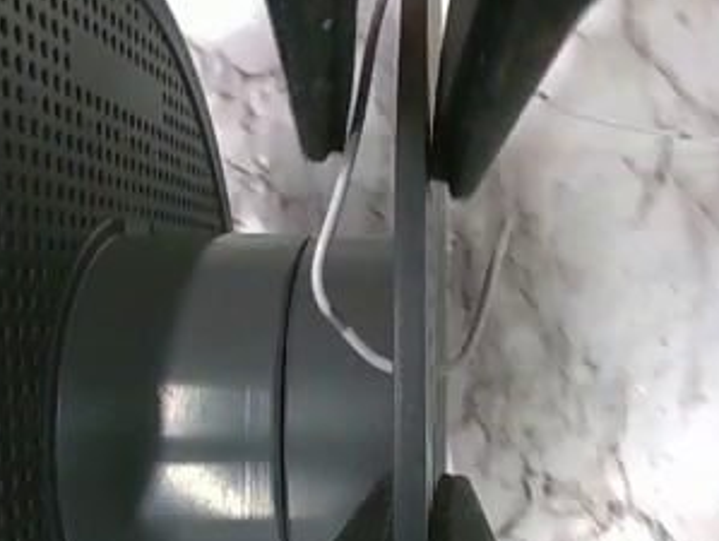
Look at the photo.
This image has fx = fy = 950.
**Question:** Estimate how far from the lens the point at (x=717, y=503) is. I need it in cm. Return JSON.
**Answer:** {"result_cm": 27.9}

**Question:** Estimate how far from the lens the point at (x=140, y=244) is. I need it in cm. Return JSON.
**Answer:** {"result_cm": 18.5}

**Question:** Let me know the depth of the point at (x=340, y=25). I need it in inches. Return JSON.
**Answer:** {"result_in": 3.7}

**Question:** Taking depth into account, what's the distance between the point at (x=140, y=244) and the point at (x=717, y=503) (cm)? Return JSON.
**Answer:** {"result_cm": 19.5}

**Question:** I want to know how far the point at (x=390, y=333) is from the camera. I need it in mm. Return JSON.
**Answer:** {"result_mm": 161}

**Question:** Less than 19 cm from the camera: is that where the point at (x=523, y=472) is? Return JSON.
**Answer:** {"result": false}

